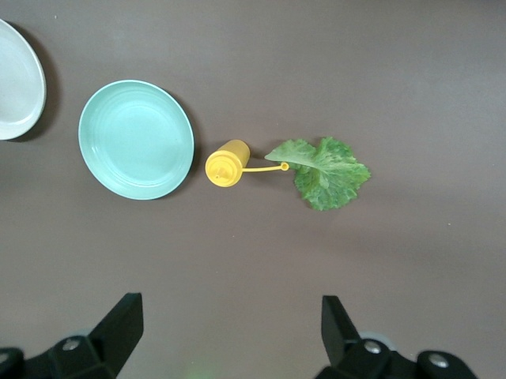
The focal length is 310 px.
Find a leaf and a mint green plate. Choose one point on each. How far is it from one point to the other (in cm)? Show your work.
Leaf: at (329, 174), depth ≈ 50.2 cm
Mint green plate: at (136, 134), depth ≈ 52.4 cm
Difference across the image ≈ 33.3 cm
Depth difference = 52.4 − 50.2 = 2.2 cm
Straight-line distance = √(difference across the image² + depth difference²) = √(33.3² + 2.2²) = 33.4 cm
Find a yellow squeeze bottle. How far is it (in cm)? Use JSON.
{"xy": [225, 165], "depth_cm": 37.8}
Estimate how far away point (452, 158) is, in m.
0.50
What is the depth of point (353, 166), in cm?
49.8
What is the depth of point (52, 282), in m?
0.63
